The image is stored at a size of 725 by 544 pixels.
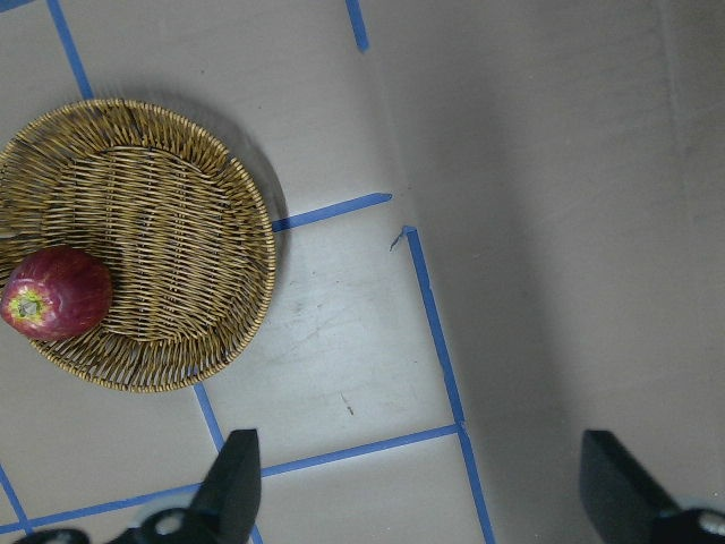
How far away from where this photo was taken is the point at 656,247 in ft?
1.527

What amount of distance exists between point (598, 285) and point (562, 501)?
224 mm

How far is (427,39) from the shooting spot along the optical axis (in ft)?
1.409

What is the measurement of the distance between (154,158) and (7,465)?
351 millimetres

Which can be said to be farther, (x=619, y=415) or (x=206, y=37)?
(x=619, y=415)

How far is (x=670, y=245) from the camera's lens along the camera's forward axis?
1.525 ft

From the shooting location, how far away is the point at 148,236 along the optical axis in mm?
461

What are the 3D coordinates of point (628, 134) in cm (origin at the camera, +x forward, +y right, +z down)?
(44.4, 22.1, -11.6)

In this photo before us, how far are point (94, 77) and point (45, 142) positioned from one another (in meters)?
0.068

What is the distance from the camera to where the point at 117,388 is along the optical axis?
47.0cm

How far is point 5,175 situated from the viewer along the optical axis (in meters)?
0.429

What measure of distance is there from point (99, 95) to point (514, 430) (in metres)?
0.481

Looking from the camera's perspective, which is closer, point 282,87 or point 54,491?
point 282,87

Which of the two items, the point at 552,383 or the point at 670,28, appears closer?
the point at 670,28

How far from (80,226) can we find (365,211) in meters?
0.249

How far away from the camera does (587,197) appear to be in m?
0.456

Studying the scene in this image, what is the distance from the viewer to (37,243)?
17.92 inches

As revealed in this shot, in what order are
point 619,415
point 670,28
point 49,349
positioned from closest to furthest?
point 670,28, point 49,349, point 619,415

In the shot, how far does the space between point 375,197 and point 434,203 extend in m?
0.052

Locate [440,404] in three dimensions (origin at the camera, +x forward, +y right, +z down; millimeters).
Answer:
(501, 69, 127)

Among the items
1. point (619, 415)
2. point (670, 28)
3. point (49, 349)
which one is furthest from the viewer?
point (619, 415)

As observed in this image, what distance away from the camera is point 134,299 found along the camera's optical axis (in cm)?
47.5

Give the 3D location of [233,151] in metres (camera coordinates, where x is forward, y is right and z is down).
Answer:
(0.452, -0.115, -0.103)
